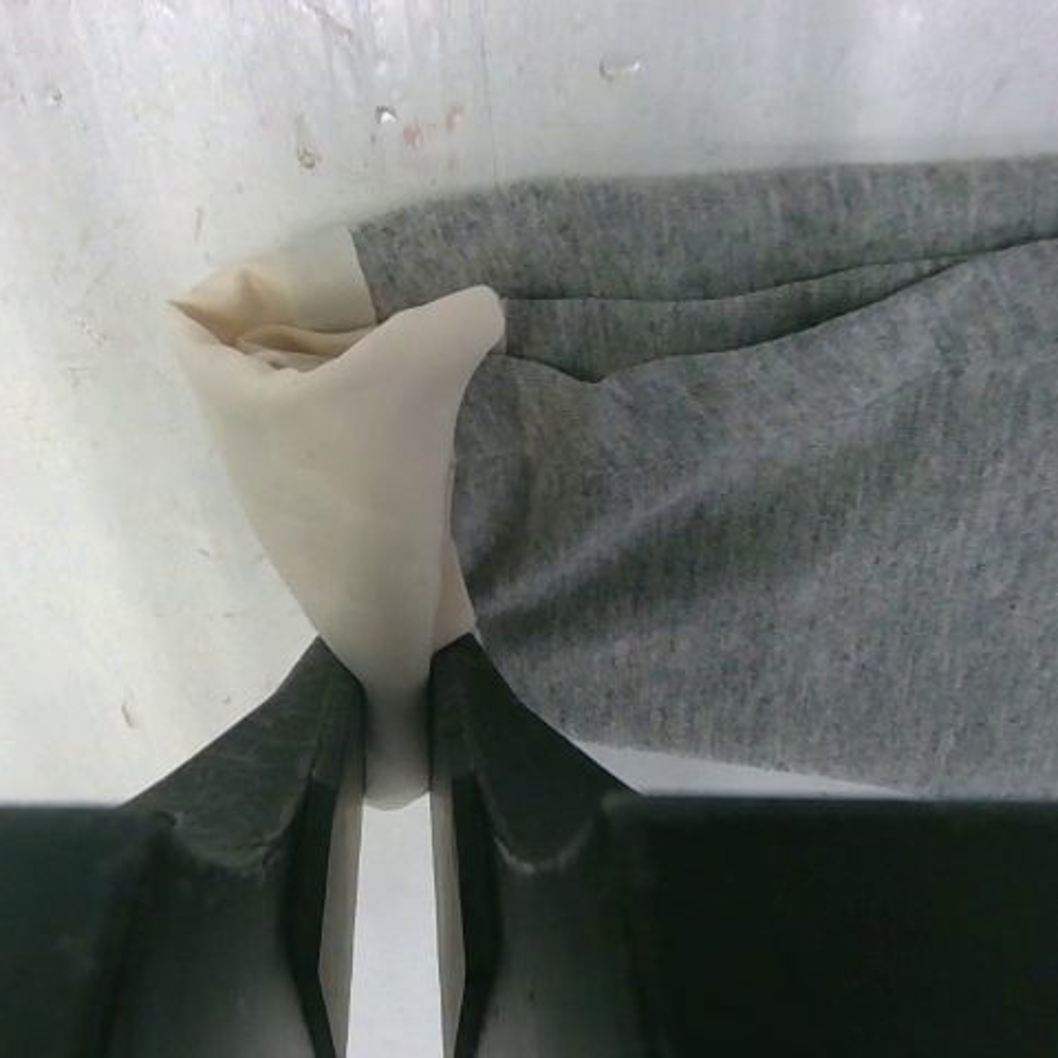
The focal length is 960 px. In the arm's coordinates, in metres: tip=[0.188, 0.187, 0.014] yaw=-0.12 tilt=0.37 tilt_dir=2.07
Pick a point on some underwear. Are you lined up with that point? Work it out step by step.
Underwear: at (920, 397)
Spot straight below the gripper: (399, 630)
Error right in the picture ≈ 0.065 m
Error up in the picture ≈ 0.049 m
Picture right, in the arm's axes = (cos(yaw), sin(yaw)) = (cos(-0.12), sin(-0.12)) = (0.993, -0.120)
Picture up, in the arm's axes = (-sin(yaw), cos(yaw)) = (0.120, 0.993)
Move = error right × picture right + error up × picture up = 0.065 × (0.993, -0.120) + 0.049 × (0.120, 0.993) = (0.070, 0.041) m
Goal = tip + move = (0.188, 0.187) + (0.070, 0.041) = (0.258, 0.228) m
Distance to move = √(0.070² + 0.041²) = 0.081 m
Lined up (within 0.02 m)? 0.081 ≥ 0.02, so no
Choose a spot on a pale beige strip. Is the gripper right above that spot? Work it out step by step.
Pale beige strip: at (369, 441)
Spot straight below the gripper: (399, 630)
Error right in the picture ≈ 0.004 m
Error up in the picture ≈ 0.050 m
Picture right, in the arm's axes = (cos(yaw), sin(yaw)) = (cos(-0.12), sin(-0.12)) = (0.993, -0.120)
Picture up, in the arm's axes = (-sin(yaw), cos(yaw)) = (0.120, 0.993)
Move = error right × picture right + error up × picture up = 0.004 × (0.993, -0.120) + 0.050 × (0.120, 0.993) = (0.010, 0.049) m
Goal = tip + move = (0.188, 0.187) + (0.010, 0.049) = (0.198, 0.236) m
Distance to move = √(0.010² + 0.049²) = 0.050 m
Lined up (within 0.02 m)? 0.050 ≥ 0.02, so no
